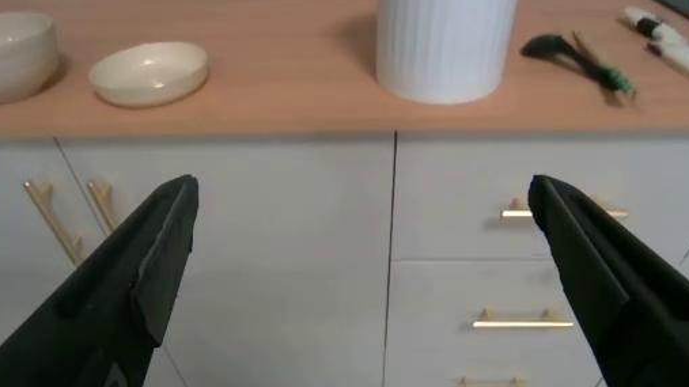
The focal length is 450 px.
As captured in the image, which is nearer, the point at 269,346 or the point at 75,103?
the point at 75,103

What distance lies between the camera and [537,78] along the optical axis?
49.4cm

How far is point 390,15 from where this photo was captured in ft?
1.411

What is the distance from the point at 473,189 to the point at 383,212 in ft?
0.351

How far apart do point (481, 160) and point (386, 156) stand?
0.338 feet

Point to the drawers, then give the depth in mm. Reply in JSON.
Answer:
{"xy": [513, 246], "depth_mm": 581}

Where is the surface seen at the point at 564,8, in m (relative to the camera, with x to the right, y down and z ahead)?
(0.333, -0.280, 0.686)

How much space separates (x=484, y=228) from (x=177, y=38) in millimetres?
484

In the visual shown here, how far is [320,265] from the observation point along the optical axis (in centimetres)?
61.3

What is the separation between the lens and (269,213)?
1.807 feet

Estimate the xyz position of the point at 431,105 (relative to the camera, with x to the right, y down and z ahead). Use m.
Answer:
(0.087, -0.088, 0.451)

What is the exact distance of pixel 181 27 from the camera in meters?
0.654

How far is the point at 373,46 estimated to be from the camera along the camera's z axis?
0.575 meters

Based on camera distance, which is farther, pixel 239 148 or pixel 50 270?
pixel 50 270

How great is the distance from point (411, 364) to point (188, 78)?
591mm

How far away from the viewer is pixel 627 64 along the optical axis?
531mm

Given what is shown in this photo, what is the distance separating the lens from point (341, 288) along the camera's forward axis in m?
0.643
